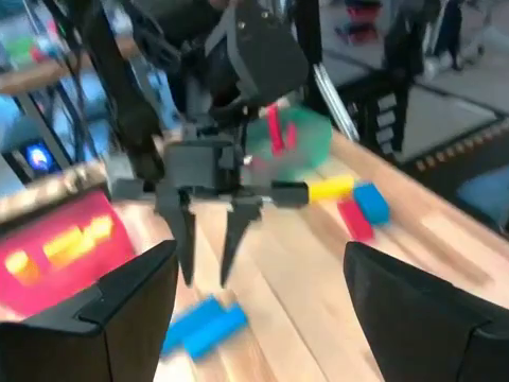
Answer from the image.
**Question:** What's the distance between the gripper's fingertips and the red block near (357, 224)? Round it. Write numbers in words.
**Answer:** Thirty-nine centimetres

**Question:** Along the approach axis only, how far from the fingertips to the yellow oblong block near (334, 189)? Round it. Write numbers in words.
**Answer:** Forty centimetres

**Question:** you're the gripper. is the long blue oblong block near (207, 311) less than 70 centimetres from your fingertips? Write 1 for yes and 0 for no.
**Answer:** 1

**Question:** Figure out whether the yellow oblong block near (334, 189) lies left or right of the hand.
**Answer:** Right

